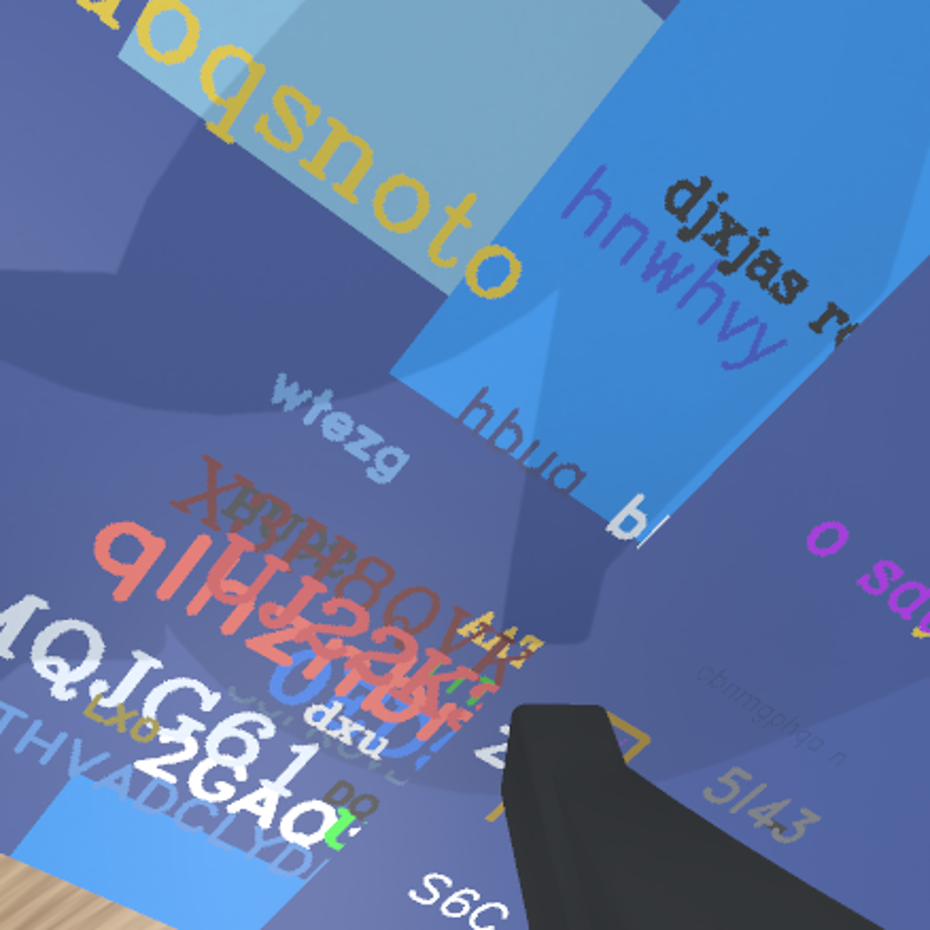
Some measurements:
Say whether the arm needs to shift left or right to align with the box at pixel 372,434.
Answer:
right
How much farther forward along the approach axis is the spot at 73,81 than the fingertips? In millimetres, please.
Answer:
about 10 millimetres
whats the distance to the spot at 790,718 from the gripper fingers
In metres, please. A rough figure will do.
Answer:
about 0.07 metres
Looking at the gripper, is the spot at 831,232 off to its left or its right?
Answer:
right
